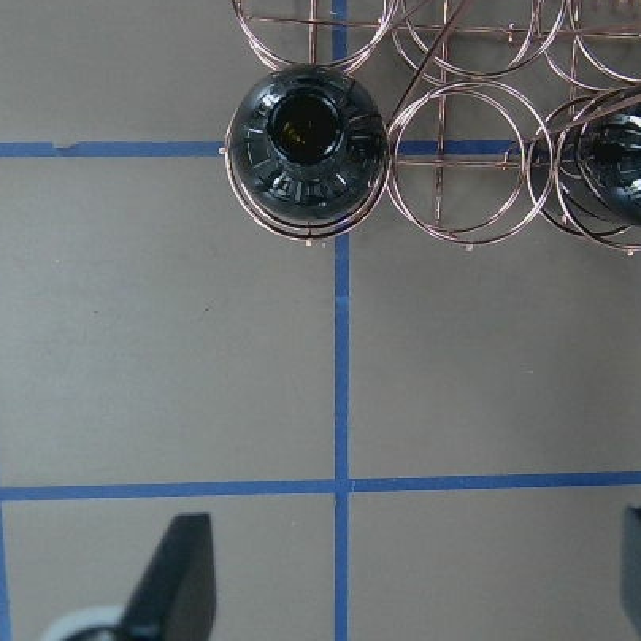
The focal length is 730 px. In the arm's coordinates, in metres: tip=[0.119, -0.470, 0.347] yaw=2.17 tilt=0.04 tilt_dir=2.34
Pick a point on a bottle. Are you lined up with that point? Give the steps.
Bottle: at (308, 140)
Where the gripper would land: (358, 301)
Gap right in the image: about -0.024 m
Gap up in the image: about 0.090 m
Image right, in the arm's axes = (cos(yaw), sin(yaw)) = (cos(2.17), sin(2.17)) = (-0.564, 0.826)
Image up, in the arm's axes = (-sin(yaw), cos(yaw)) = (-0.826, -0.564)
Move = gap right * image right + gap up * image up = -0.024 * (-0.564, 0.826) + 0.090 * (-0.826, -0.564) = (-0.061, -0.071) m
New position = tip + move = (0.119, -0.470) + (-0.061, -0.071) = (0.058, -0.541) m
Distance to move = sqrt((-0.061)^2 + (-0.071)^2) = 0.094 m
Lined up (within 0.02 m)? 0.094 >= 0.02, so no
